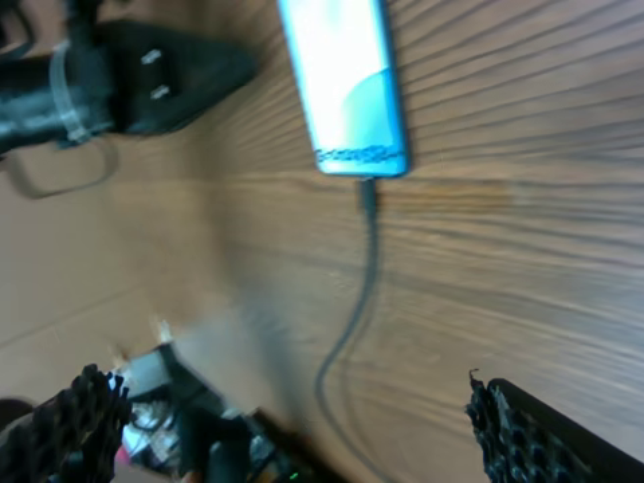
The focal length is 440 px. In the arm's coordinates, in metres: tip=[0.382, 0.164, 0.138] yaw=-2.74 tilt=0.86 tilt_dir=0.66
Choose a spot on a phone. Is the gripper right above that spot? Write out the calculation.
Phone: pixel (336, 31)
Spot straight below the gripper: (583, 185)
Offset right in the image ~ -0.136 m
Offset up in the image ~ 0.039 m
Image right, in the arm's axes = (cos(yaw), sin(yaw)) = (cos(-2.74), sin(-2.74)) = (-0.920, -0.391)
Image up, in the arm's axes = (-sin(yaw), cos(yaw)) = (0.391, -0.920)
Move = offset right * image right + offset up * image up = -0.136 * (-0.920, -0.391) + 0.039 * (0.391, -0.920) = (0.140, 0.017) m
Goal = tip + move = (0.382, 0.164) + (0.140, 0.017) = (0.522, 0.181) m
Distance to move = sqrt(0.140**2 + 0.017**2) = 0.141 m
Lined up (within 0.02 m)? 0.141 >= 0.02, so no
